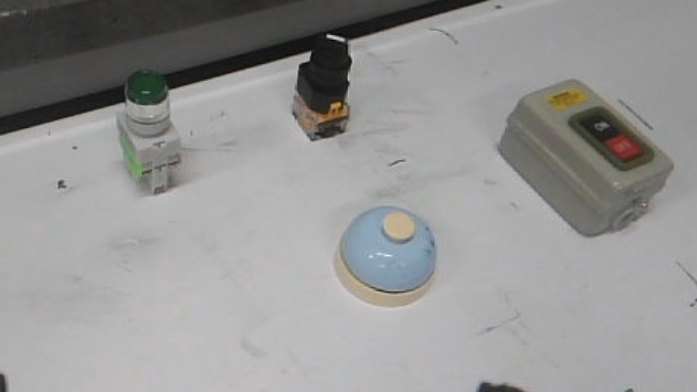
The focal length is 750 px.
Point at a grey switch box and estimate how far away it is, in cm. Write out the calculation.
Pixel: (597, 171)
Endpoints: (520, 102), (643, 212)
Size in the image = √((643 − 520)² + (212 − 102)²) = 165 px
Real size ≈ 10.9 cm
Distance = focal length × real size / size in the image = 750 × 10.9 / 165 = 49.5 cm
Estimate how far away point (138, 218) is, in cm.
48.6
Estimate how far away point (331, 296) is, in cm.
46.3
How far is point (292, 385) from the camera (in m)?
0.423
